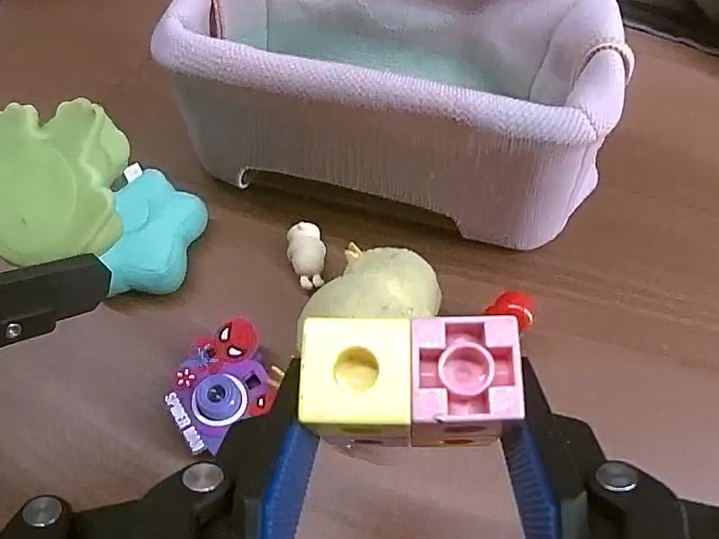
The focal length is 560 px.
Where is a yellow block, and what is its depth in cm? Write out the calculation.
Position in the image: (357, 395)
Edges: (301, 376), (411, 382)
Apparent span = √((411 - 301)² + (382 - 376)²) = 110 px
Real span ≈ 1.9 cm
Depth = focal length · real span / apparent span = 560 · 1.9 / 110 = 9.7 cm
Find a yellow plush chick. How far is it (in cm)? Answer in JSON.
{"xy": [381, 282], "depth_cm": 22.5}
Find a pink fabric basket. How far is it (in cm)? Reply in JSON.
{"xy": [492, 111], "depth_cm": 21.4}
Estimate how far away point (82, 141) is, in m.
0.137
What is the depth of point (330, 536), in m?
0.197
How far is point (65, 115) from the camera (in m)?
0.135
